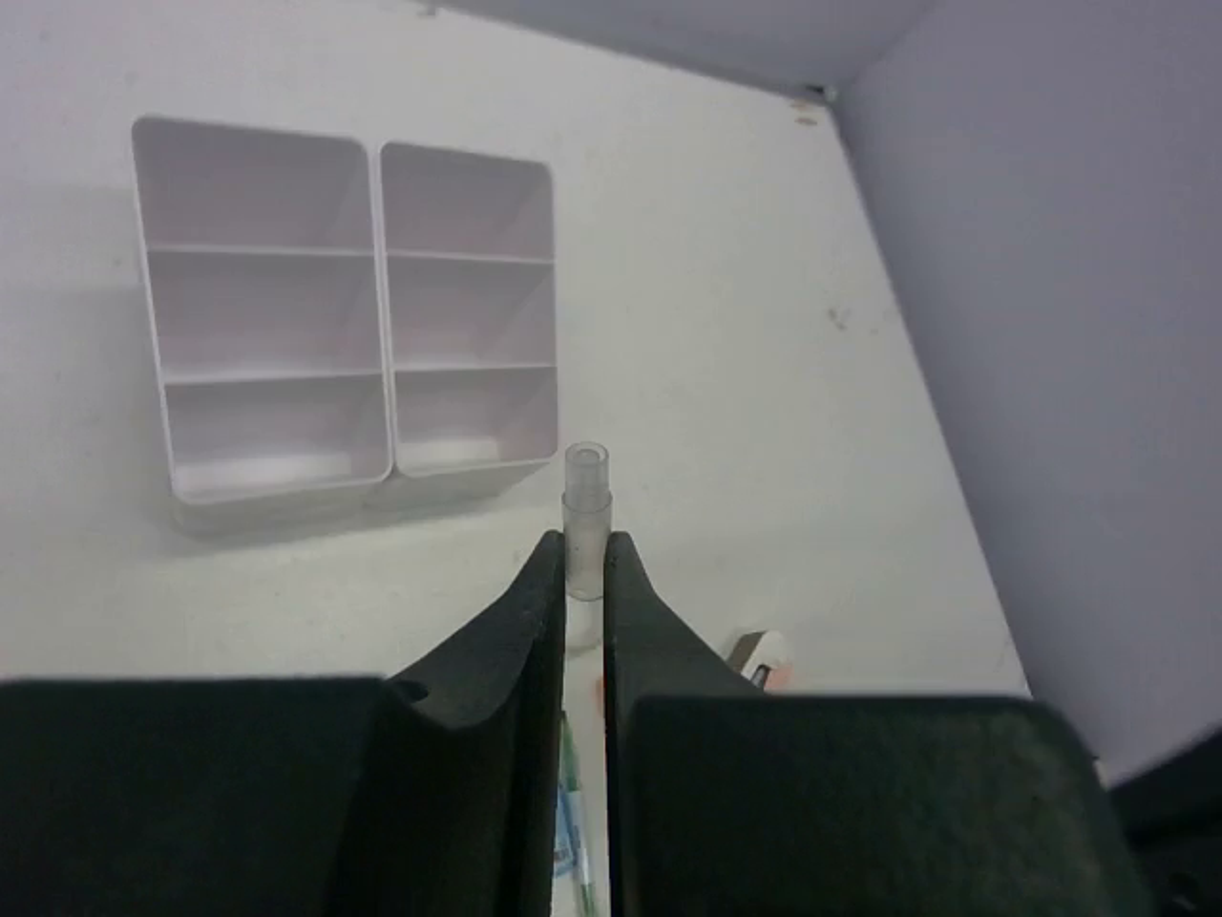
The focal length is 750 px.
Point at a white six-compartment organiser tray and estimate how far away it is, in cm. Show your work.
Position in the image: (354, 316)
Endpoints: (152, 323), (555, 307)
Span in the image = √((555 − 152)² + (323 − 307)²) = 403 px
Physical span ≈ 19.1 cm
Distance from the camera = focal length × physical span / span in the image = 750 × 19.1 / 403 = 35.5 cm
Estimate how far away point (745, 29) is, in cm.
71.3
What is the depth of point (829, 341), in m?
0.668
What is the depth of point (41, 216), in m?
0.386
